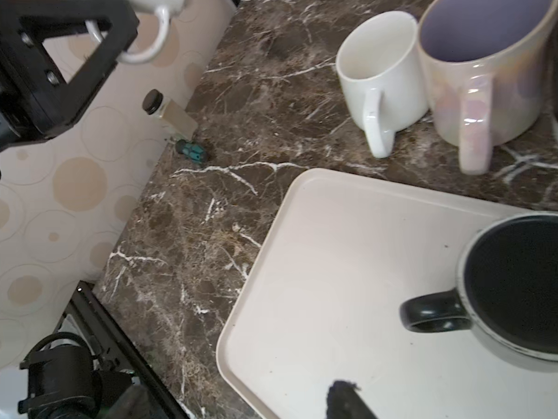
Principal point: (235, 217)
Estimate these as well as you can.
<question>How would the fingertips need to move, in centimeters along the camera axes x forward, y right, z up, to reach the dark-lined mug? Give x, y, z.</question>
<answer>[7.7, 17.3, 1.6]</answer>
